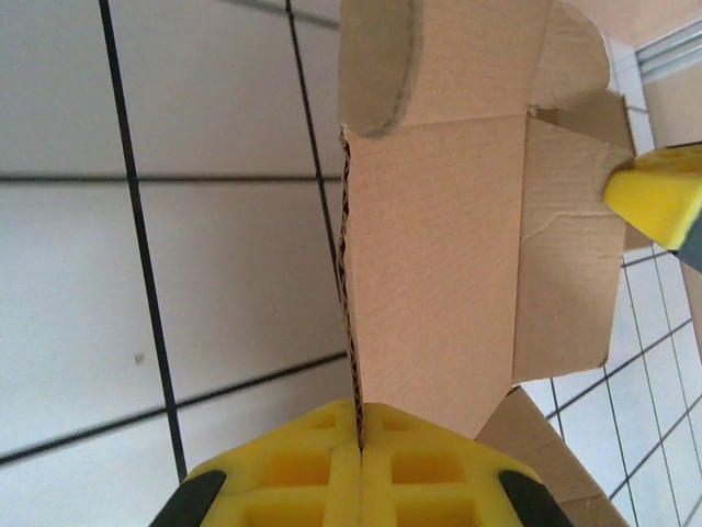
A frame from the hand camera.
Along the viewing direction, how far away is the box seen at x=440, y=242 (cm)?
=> Roughly 14.4 cm.
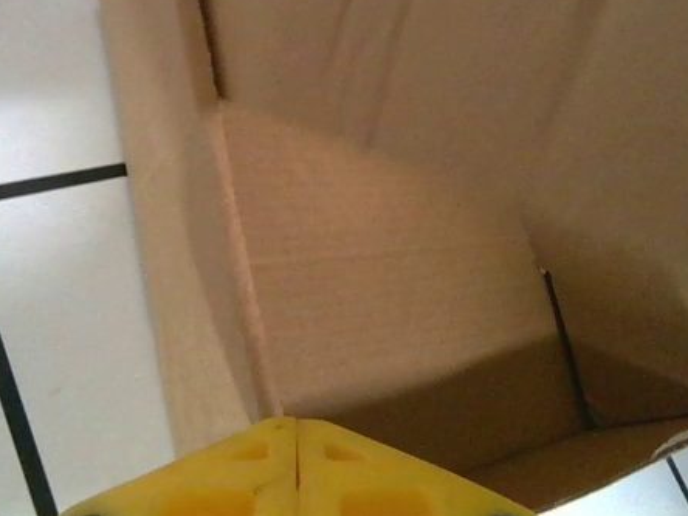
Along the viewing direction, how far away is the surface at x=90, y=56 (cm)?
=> Roughly 15.8 cm.
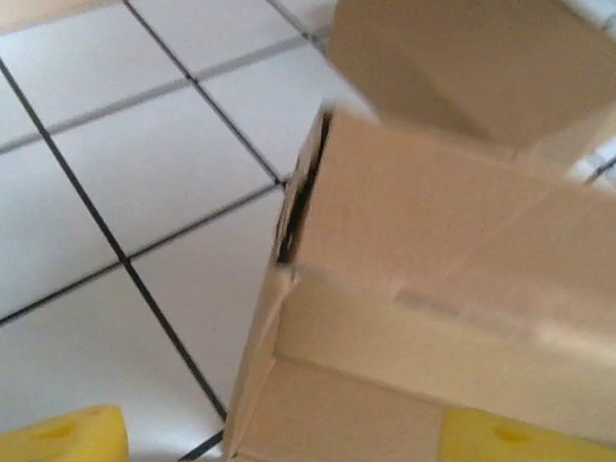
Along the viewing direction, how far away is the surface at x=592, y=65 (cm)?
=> Roughly 33.6 cm.
